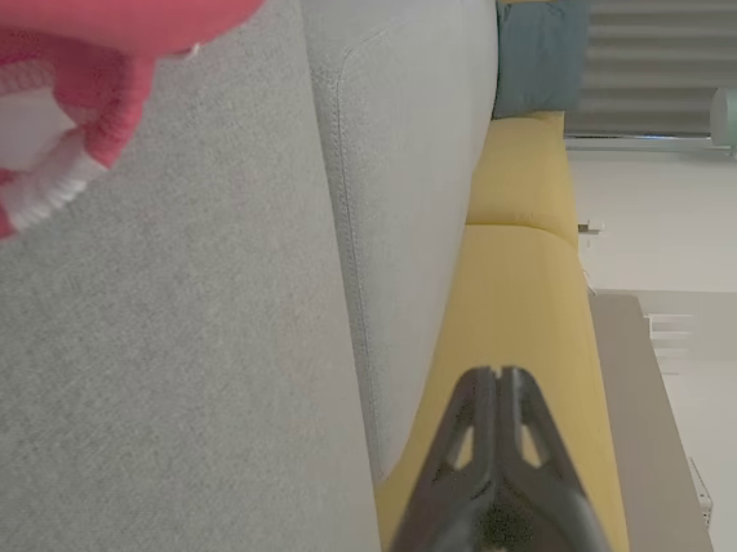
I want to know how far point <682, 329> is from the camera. 78.0 inches
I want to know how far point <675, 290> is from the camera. 76.8 inches
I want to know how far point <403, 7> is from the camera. 36.5 inches
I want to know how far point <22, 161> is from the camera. 7.0 inches
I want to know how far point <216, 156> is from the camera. 10.6 inches
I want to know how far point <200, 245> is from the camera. 10.1 inches
